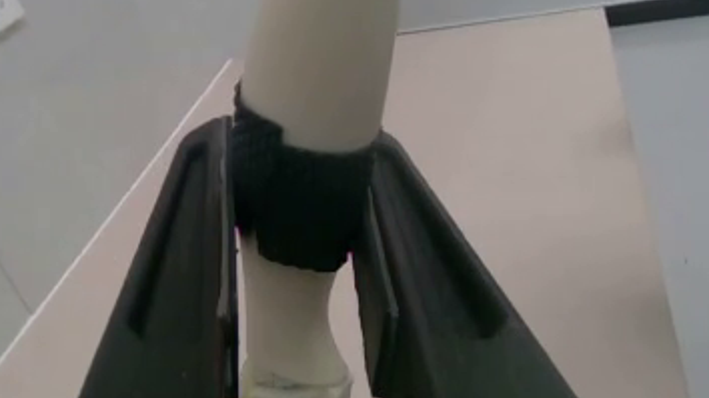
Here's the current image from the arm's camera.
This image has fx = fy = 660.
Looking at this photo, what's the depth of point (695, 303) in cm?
The camera depth at point (695, 303) is 151.8 cm.

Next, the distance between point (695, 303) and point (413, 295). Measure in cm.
The straight-line distance between point (695, 303) and point (413, 295) is 161.4 cm.

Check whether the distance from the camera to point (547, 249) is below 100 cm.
yes

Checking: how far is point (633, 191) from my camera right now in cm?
Point (633, 191) sits 67.3 cm from the camera.

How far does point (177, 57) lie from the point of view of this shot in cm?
Measured from the camera, point (177, 57) is 95.7 cm away.

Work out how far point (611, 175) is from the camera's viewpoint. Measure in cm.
The distance between the lens and point (611, 175) is 70.3 cm.

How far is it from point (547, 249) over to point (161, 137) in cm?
distance from point (547, 249) to point (161, 137) is roughly 53.8 cm

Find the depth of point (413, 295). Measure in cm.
Point (413, 295) appears at a camera distance of 7.9 cm.

